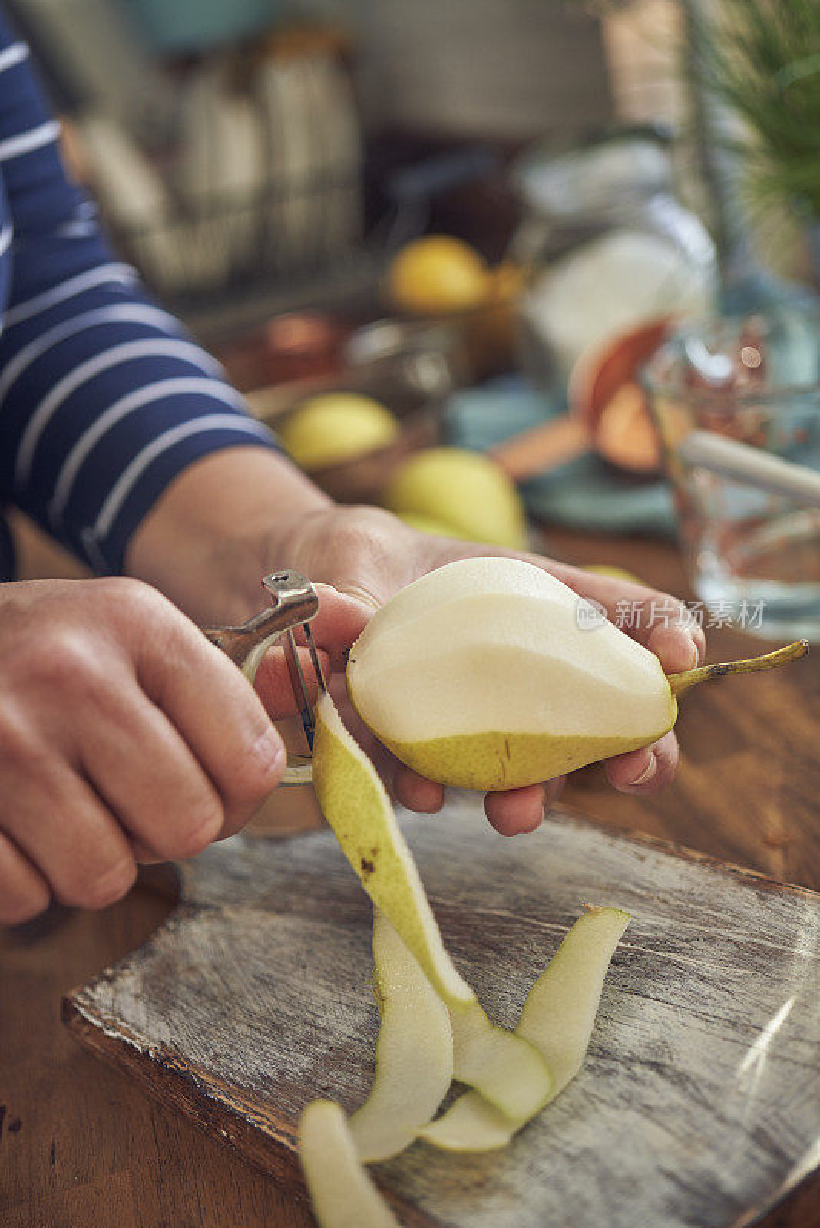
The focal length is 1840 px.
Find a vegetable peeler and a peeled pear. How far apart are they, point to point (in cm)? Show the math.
Vegetable peeler: at (266, 634), depth ≈ 50.5 cm
Peeled pear: at (509, 677), depth ≈ 51.6 cm
Difference across the image ≈ 6.8 cm
Depth difference = 51.6 - 50.5 = 1.1 cm
Distance = sqrt(difference across the image^2 + depth difference^2) = sqrt(6.8^2 + 1.1^2) = 6.9 cm
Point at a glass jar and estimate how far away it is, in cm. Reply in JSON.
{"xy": [605, 247], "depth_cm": 90.4}
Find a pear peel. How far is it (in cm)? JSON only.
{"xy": [378, 849], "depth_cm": 49.9}
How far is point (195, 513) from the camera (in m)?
0.67
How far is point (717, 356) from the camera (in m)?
0.75
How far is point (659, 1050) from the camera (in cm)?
50.3
